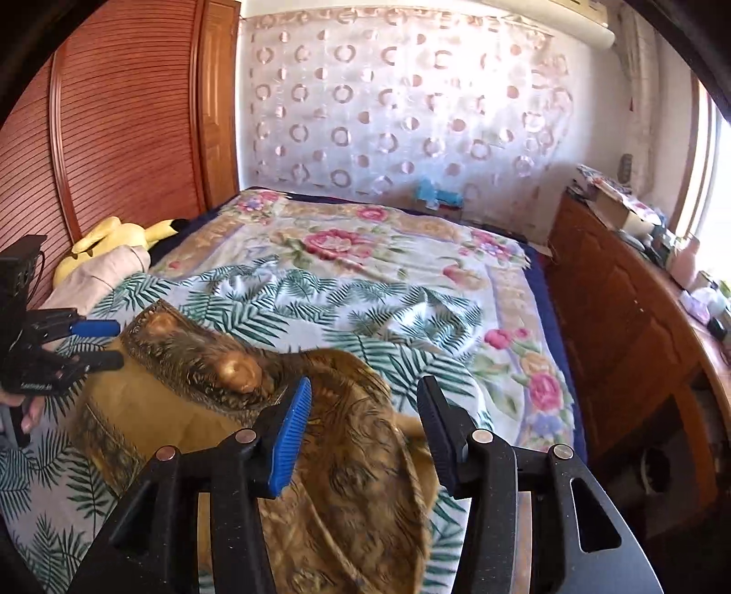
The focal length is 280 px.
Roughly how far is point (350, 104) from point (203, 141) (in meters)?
0.99

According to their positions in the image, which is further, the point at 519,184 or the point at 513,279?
the point at 519,184

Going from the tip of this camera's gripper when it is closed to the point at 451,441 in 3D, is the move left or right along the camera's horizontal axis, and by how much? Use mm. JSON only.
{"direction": "right", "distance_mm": 24}

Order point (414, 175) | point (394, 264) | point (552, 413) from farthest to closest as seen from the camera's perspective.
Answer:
point (414, 175)
point (394, 264)
point (552, 413)

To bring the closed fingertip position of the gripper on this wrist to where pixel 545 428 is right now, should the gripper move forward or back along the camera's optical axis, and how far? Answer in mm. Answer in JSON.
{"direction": "forward", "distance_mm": 341}

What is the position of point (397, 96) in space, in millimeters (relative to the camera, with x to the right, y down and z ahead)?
(206, -1340, 1375)

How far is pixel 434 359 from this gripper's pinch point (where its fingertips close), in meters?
0.15

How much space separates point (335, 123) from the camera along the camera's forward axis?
61.18 inches

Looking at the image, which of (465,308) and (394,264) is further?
(394,264)

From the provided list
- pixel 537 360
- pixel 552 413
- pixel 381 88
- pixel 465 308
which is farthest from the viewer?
pixel 381 88

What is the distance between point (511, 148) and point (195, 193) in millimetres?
1806

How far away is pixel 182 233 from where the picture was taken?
86.2cm

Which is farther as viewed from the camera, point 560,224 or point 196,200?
point 560,224

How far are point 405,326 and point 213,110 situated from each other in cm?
192.4

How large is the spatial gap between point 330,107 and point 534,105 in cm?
131.4

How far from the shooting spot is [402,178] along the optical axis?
1.73m

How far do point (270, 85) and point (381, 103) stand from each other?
2.632 ft

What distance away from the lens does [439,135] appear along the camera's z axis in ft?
4.89

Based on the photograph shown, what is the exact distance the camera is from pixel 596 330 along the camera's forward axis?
3.332ft

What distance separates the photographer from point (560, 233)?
1474mm

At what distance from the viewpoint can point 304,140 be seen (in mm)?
1659

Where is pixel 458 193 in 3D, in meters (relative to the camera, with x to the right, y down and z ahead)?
(0.625, -0.799, 1.696)

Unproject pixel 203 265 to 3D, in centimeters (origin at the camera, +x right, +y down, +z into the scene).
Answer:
(-48.6, -14.4, 75.5)

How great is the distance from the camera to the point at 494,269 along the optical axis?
3.086ft

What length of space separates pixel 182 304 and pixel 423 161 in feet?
5.74

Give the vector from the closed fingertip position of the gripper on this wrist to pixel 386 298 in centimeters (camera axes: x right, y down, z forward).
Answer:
(5.5, -7.5, 58.5)

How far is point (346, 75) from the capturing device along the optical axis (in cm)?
132.6
